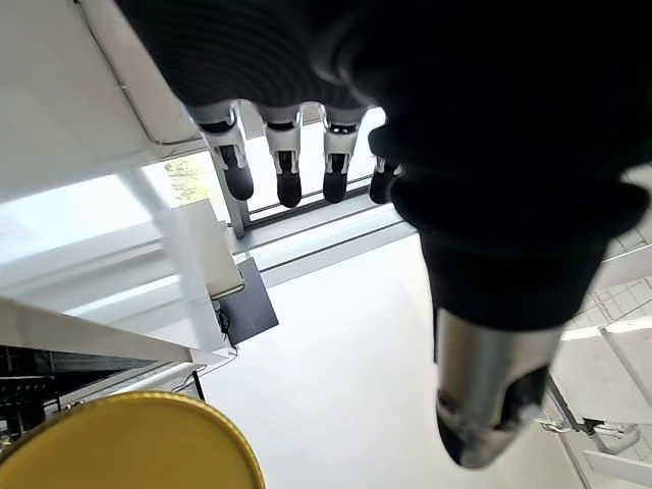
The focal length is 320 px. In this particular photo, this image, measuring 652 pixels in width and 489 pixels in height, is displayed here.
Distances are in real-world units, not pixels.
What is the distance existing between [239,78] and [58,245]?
0.515 feet

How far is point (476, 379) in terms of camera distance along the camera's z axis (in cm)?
9.9

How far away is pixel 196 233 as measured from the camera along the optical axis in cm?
100.4

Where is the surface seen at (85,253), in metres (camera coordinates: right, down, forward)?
(-0.158, -0.006, 0.207)

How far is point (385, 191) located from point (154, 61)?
101 mm

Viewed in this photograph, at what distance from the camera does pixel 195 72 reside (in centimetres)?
8.7

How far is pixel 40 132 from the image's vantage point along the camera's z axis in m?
0.191

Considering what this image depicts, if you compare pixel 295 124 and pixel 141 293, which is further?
pixel 141 293

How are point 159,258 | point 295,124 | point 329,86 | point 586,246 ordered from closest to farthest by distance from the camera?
point 586,246 → point 329,86 → point 295,124 → point 159,258

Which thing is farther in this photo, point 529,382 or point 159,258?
point 159,258

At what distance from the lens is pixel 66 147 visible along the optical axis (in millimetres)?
228

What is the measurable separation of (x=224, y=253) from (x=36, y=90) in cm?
81.6

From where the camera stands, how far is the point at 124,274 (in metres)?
0.271

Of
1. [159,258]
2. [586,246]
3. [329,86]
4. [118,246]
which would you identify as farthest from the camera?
[159,258]

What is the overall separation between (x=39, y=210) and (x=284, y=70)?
164 mm

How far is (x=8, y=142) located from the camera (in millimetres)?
152

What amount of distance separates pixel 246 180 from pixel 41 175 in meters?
0.118

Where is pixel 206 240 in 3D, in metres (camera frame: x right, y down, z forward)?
(-0.390, -0.066, 1.003)

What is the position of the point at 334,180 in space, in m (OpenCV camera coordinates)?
(0.003, -0.042, 0.161)

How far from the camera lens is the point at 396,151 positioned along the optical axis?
0.245ft

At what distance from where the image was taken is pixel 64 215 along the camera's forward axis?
194mm

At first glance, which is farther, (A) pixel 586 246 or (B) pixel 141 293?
(B) pixel 141 293

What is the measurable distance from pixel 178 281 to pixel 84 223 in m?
0.322
